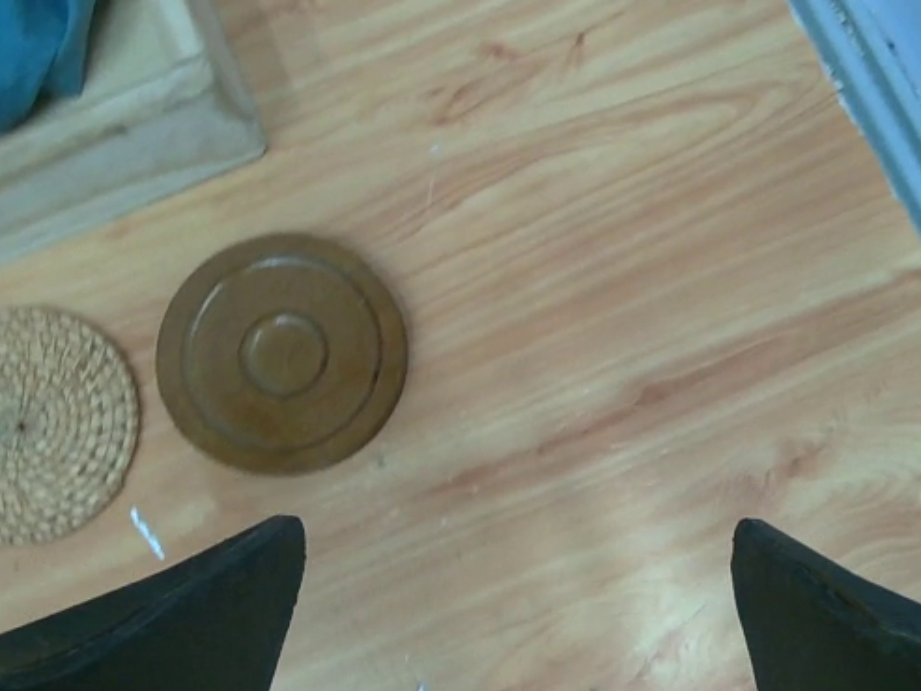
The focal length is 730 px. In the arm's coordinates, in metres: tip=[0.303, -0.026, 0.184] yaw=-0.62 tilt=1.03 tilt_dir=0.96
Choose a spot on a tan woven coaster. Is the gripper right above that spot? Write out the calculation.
Tan woven coaster: pixel (47, 411)
Spot straight below the gripper: (535, 553)
Error right in the picture ≈ -0.216 m
Error up in the picture ≈ 0.062 m
Picture right, in the arm's axes = (cos(yaw), sin(yaw)) = (cos(-0.62), sin(-0.62)) = (0.814, -0.581)
Picture up, in the arm's axes = (-sin(yaw), cos(yaw)) = (0.581, 0.814)
Move = error right × picture right + error up × picture up = -0.216 × (0.814, -0.581) + 0.062 × (0.581, 0.814) = (-0.140, 0.176) m
Goal = tip + move = (0.303, -0.026) + (-0.140, 0.176) = (0.163, 0.150) m
Length of the move = √((-0.140)² + 0.176²) = 0.225 m
Lined up (within 0.02 m)? 0.225 ≥ 0.02, so no
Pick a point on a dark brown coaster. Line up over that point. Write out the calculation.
Dark brown coaster: pixel (283, 353)
Spot straight below the gripper: (535, 553)
Error right in the picture ≈ -0.112 m
Error up in the picture ≈ 0.087 m
Picture right, in the arm's axes = (cos(yaw), sin(yaw)) = (cos(-0.62), sin(-0.62)) = (0.814, -0.581)
Picture up, in the arm's axes = (-sin(yaw), cos(yaw)) = (0.581, 0.814)
Move = error right × picture right + error up × picture up = -0.112 × (0.814, -0.581) + 0.087 × (0.581, 0.814) = (-0.041, 0.136) m
Goal = tip + move = (0.303, -0.026) + (-0.041, 0.136) = (0.262, 0.110) m
Length of the move = √((-0.041)² + 0.136²) = 0.142 m
Lined up to begin with (within 0.02 m)? 0.142 ≥ 0.02, so no
